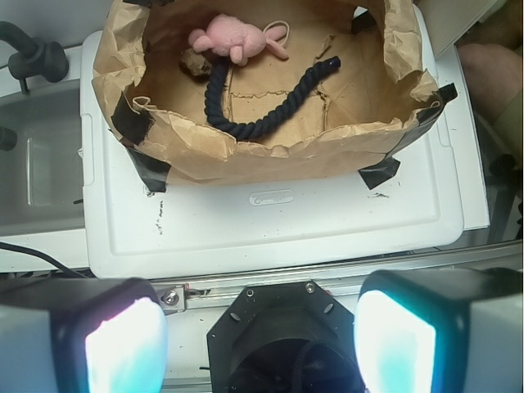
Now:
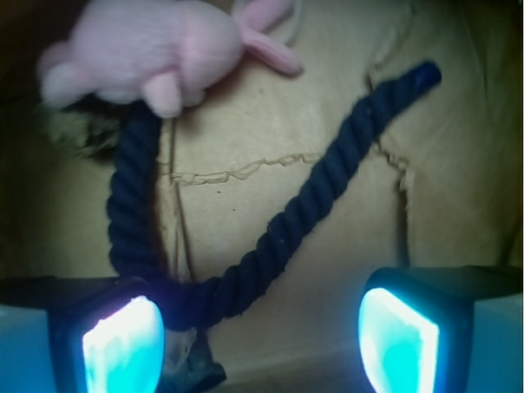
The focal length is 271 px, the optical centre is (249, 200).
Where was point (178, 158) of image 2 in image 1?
[232, 86]
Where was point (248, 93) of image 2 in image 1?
[265, 64]
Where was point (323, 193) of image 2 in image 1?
[291, 103]
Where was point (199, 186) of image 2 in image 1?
[240, 98]
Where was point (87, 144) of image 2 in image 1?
[201, 69]
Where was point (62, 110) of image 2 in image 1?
[196, 53]
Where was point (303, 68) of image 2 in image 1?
[288, 57]
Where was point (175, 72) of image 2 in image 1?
[241, 47]
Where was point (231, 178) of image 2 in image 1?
[254, 97]
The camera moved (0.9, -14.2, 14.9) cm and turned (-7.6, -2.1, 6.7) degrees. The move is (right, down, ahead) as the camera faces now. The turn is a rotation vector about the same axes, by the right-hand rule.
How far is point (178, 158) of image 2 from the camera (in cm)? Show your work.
Same point in image 1: (232, 86)
Lens distortion: small
Corrected for the turn = (232, 86) rotated by (7.6, 2.1, -6.7) degrees = (225, 44)
Parallax in y = 44 - 158 = -114 px
Pixels from centre = 44 - 200 = -156 px
Depth = (focal length * move down - pixels from centre * move ahead) / parallax = (271 * (-14.2) - (-156) * 14.9) / (-114) = (-3848.2 - (-2324.4)) / (-114) = -1523.8 / (-114) = 13.4 cm
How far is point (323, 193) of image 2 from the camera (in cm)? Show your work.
Same point in image 1: (291, 103)
Lens distortion: small
Corrected for the turn = (291, 103) rotated by (7.6, 2.1, -6.7) degrees = (289, 54)
Parallax in y = 54 - 193 = -139 px
Pixels from centre = 54 - 200 = -146 px
Depth = (focal length * move down - pixels from centre * move ahead) / parallax = (271 * (-14.2) - (-146) * 14.9) / (-139) = (-3848.2 - (-2175.4)) / (-139) = -1672.8 / (-139) = 12.0 cm
